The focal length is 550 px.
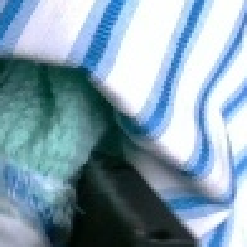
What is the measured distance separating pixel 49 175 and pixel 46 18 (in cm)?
2.6

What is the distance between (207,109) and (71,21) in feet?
0.09

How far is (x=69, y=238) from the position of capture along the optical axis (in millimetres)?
93

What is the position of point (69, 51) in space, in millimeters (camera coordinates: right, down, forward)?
(-8, -10, 79)

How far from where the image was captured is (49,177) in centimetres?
9.0

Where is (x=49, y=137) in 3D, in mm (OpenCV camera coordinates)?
(-12, 2, 90)

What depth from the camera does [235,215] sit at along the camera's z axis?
0.10m

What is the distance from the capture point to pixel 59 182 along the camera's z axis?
0.299ft

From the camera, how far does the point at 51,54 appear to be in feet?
0.26

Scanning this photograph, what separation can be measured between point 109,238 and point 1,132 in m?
0.02

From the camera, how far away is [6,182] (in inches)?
3.44

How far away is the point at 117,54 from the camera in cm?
8.3

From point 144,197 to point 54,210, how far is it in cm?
1.5

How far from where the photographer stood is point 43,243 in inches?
3.55
